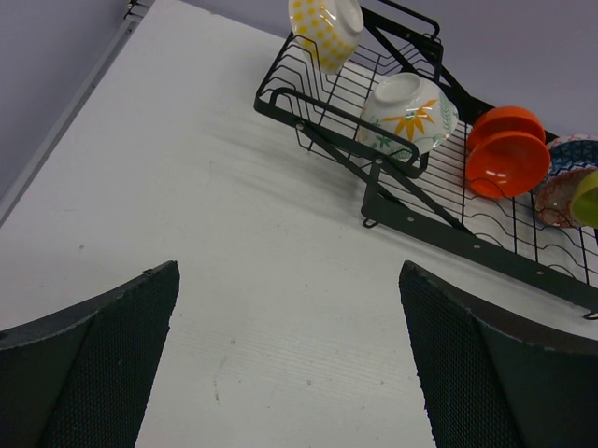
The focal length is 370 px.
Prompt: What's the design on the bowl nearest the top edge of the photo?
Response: Yellow checks on a pale background

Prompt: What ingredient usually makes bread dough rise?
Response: Yeast

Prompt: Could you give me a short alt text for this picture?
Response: Colourful bowls and dishes sit in a black wire rack on a white surface, with dark gripper fingers in front.

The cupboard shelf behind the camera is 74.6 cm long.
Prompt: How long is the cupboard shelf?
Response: 74.6 cm

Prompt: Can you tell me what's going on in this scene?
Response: A black wire dish rack stands on a mostly empty white surface, holding several colourful bowls and other dishes. Two dark gripper fingers reach in from the bottom corners, and they aren't holding anything.

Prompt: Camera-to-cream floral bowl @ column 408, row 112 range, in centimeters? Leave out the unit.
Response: 39.0

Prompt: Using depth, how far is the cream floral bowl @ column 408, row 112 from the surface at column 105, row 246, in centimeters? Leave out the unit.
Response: 35.9

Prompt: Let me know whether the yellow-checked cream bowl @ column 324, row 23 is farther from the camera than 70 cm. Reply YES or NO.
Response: NO

